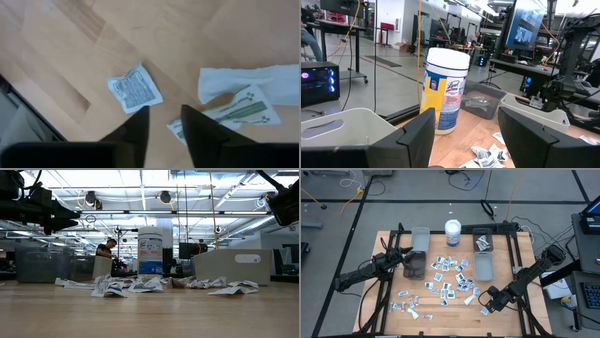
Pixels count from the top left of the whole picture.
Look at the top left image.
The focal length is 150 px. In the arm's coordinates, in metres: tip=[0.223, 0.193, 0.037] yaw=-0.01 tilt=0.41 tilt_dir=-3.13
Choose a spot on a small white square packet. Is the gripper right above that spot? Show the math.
Small white square packet: at (135, 93)
Where the gripper would land: (177, 92)
Offset right in the image ≈ -0.042 m
Offset up in the image ≈ -0.007 m
Image right, in the arm's axes = (cos(yaw), sin(yaw)) = (cos(-0.01), sin(-0.01)) = (1.000, -0.010)
Image up, in the arm's axes = (-sin(yaw), cos(yaw)) = (0.010, 1.000)
Move = offset right * image right + offset up * image up = -0.042 * (1.000, -0.010) + (-0.007) * (0.010, 1.000) = (-0.042, -0.007) m
Target = tip + move = (0.223, 0.193) + (-0.042, -0.007) = (0.181, 0.186) m
Length of the move = sqrt((-0.042)^2 + (-0.007)^2) = 0.043 m
Lined up (within 0.02 m)? 0.043 >= 0.02, so no
